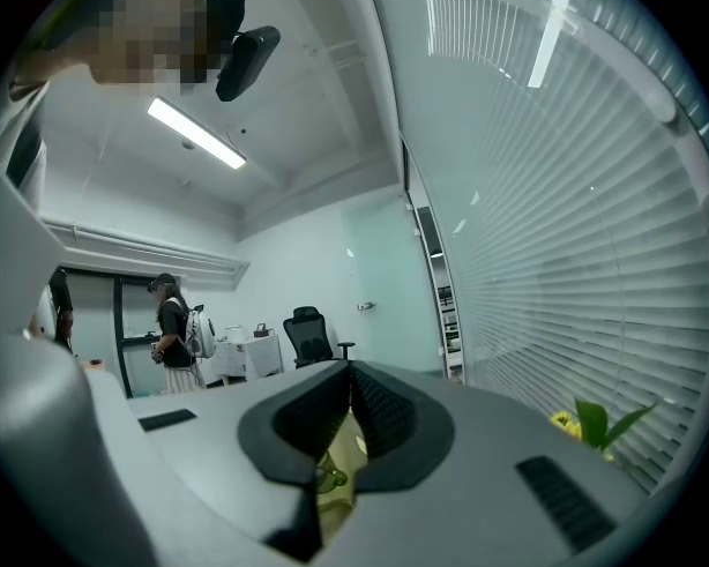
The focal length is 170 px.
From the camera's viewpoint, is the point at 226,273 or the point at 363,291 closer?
the point at 363,291

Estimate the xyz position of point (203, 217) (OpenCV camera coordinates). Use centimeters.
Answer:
(-221.5, -94.1, 199.8)

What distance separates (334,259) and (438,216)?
52.46 inches

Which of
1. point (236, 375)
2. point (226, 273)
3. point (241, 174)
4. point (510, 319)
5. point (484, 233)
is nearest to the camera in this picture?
point (510, 319)

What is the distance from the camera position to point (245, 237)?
2.512 m

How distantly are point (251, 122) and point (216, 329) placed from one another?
270.6cm

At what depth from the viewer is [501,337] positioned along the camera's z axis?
18.46 inches

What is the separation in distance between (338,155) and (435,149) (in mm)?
2032

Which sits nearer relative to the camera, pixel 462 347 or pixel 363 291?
pixel 462 347

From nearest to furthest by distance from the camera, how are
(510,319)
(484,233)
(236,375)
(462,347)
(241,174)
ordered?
1. (510,319)
2. (484,233)
3. (462,347)
4. (236,375)
5. (241,174)

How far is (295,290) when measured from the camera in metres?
2.176

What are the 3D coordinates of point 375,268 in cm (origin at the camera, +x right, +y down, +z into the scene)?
(23.1, -16.2, 187.6)

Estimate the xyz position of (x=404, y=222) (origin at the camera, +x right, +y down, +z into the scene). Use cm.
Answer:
(54.7, -66.1, 179.8)

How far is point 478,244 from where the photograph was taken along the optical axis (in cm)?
53.4

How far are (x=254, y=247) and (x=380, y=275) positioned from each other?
193.2cm

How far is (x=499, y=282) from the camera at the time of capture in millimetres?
446

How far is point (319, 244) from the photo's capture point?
210.2 cm

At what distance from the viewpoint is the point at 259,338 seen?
1.948m

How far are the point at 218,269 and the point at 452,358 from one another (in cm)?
332.8

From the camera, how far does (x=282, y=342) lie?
220.7cm

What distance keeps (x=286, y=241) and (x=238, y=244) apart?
103.5 centimetres

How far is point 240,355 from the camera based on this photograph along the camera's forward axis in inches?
68.61

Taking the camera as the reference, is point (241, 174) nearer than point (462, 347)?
No
